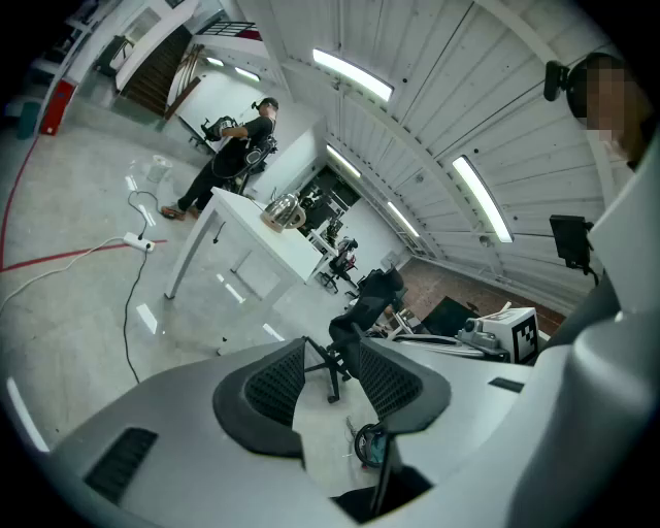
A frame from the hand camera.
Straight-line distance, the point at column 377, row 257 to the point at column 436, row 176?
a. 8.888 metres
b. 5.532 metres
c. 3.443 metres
c
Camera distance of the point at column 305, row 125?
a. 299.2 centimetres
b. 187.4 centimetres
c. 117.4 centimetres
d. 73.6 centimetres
a
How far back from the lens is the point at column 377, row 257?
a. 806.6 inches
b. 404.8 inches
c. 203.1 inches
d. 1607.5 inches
c
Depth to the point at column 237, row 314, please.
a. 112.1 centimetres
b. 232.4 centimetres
a
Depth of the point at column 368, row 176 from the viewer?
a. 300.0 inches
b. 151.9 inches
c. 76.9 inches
b
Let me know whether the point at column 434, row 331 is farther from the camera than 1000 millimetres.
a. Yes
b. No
a
